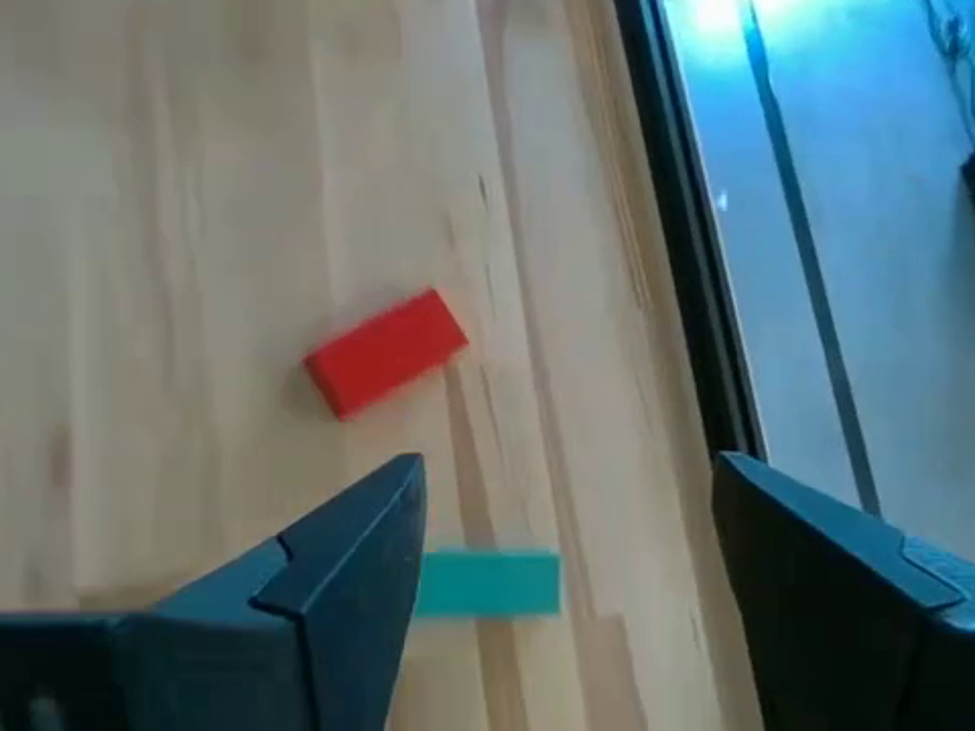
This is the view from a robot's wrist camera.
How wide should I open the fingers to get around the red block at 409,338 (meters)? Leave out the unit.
0.029
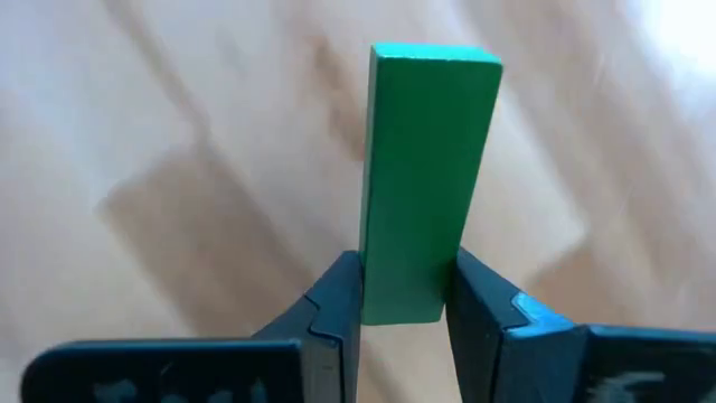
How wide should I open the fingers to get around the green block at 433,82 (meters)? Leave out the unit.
0.024
